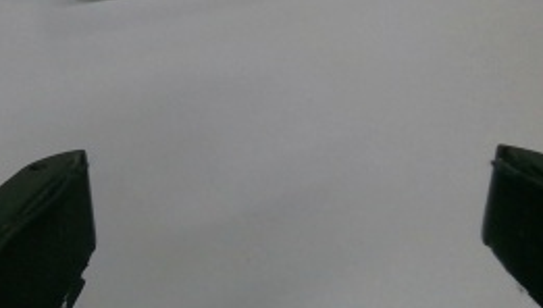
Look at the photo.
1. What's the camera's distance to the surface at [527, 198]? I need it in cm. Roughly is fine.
~8 cm
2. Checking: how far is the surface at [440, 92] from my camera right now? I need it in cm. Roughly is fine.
~25 cm
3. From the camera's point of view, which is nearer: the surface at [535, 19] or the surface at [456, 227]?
the surface at [456, 227]
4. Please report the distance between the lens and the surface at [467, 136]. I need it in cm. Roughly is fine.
~23 cm
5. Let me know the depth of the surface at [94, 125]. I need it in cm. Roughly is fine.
~19 cm
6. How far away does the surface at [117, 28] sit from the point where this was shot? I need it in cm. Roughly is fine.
~23 cm
